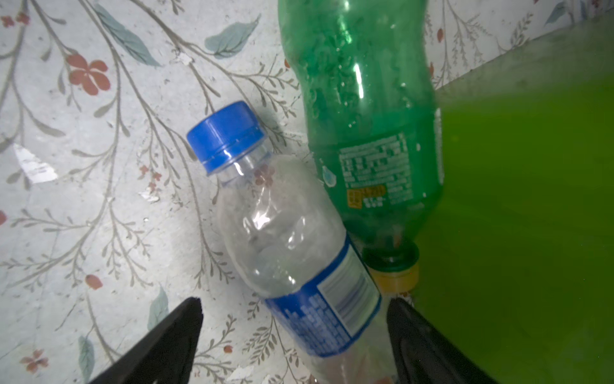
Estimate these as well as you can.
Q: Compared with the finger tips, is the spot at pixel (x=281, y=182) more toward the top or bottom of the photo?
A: top
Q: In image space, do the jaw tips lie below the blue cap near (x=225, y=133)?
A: yes
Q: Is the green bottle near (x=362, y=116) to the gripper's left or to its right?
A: right
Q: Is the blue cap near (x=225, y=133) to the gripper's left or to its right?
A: left
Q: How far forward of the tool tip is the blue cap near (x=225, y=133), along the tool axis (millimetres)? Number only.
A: 20
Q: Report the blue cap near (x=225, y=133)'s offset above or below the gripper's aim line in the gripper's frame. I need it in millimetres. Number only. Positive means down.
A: -68
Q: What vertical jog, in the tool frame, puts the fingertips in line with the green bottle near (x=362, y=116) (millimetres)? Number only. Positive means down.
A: -73
